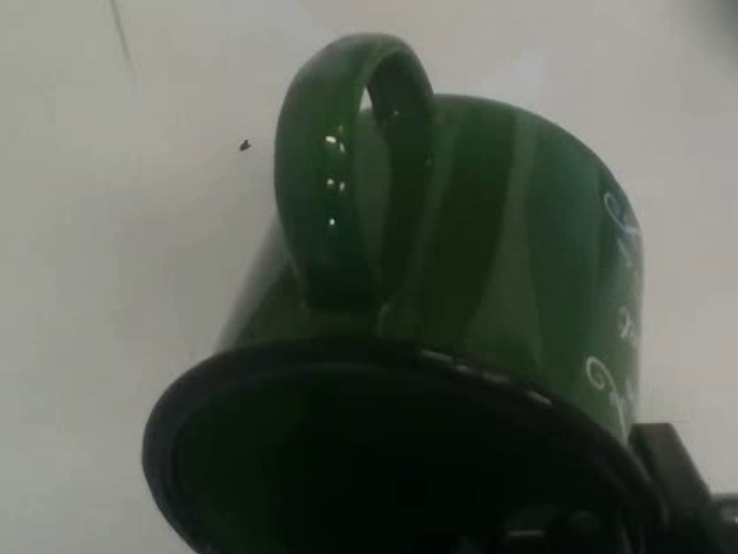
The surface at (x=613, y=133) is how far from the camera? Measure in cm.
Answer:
33.4
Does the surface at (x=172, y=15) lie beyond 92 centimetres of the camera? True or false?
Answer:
False.
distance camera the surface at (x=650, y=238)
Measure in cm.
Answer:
33.9
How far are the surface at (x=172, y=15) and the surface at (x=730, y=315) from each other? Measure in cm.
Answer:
20.9
